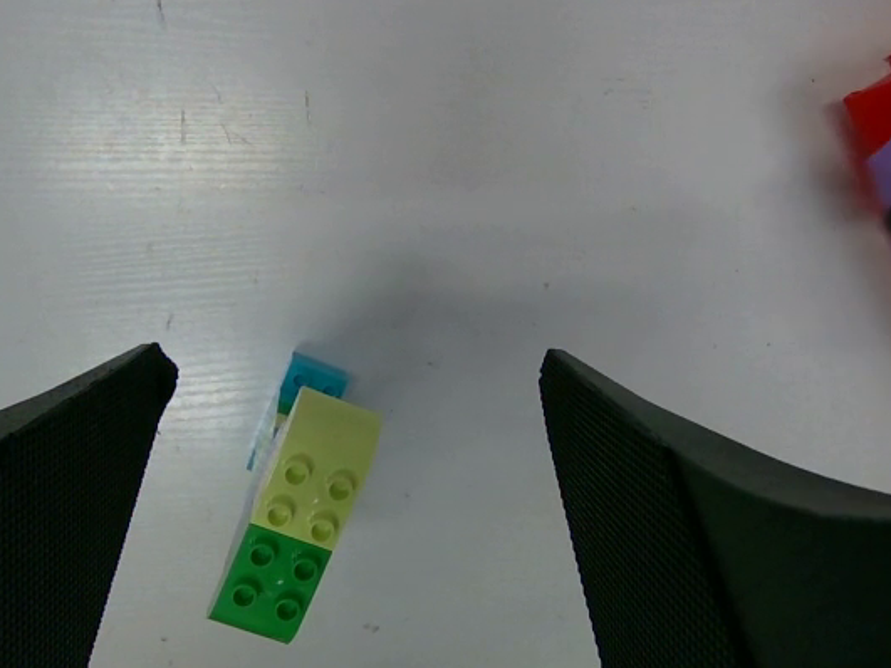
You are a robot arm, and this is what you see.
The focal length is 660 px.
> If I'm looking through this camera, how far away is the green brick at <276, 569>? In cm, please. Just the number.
23
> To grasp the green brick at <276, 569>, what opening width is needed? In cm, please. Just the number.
3
